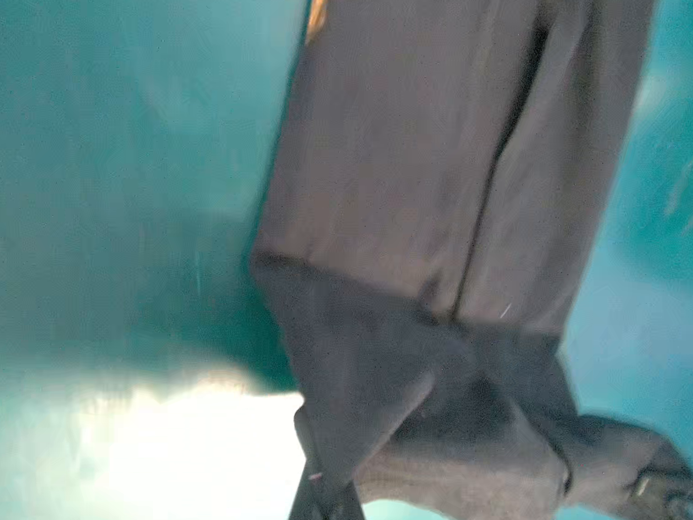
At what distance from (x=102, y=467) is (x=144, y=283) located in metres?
0.08

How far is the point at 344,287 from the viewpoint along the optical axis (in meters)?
0.16

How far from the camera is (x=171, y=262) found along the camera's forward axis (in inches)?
5.13

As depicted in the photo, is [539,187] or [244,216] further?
[539,187]

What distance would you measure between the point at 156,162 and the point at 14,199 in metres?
0.05

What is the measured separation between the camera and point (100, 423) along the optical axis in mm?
124

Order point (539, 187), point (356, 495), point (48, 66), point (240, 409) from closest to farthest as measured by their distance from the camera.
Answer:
1. point (356, 495)
2. point (48, 66)
3. point (240, 409)
4. point (539, 187)

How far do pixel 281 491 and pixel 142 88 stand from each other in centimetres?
19.4

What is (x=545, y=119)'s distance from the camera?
0.20 meters

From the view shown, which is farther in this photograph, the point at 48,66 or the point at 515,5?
the point at 515,5

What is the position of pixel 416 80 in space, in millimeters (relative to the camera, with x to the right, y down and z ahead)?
(34, -84, 160)

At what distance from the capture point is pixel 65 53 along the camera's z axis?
109 millimetres

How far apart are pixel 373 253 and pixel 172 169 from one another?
0.10 m

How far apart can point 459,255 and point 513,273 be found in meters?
0.05

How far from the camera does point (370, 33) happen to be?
0.494 ft

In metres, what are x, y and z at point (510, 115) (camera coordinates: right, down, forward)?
(0.093, -0.076, 0.184)

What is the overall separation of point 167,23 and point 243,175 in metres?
0.06

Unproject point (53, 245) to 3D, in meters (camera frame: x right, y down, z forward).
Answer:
(-0.114, -0.005, 0.112)

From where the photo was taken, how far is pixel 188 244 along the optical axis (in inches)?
5.22

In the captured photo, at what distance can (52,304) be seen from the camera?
0.372 feet

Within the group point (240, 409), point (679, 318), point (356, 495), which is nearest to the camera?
point (356, 495)

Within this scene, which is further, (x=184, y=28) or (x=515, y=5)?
(x=515, y=5)

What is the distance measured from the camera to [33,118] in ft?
0.35
